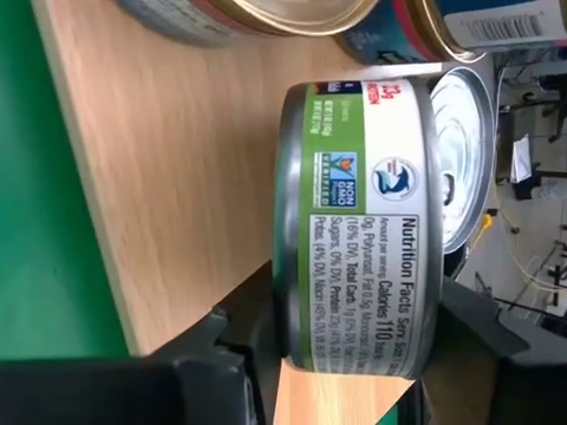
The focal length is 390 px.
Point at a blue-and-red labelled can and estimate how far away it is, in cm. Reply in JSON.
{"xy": [490, 25], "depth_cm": 12.3}
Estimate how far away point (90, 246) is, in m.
0.143
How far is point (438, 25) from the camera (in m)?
0.130
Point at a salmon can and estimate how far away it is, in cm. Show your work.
Location: (204, 23)
Edges: (144, 23), (353, 23)
Size in pixels = 353 − 144 = 209 px
Real size ≈ 5.6 cm
Depth = focal length × real size / size in pixels = 390 × 5.6 / 209 = 10.4 cm
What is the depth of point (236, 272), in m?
0.137
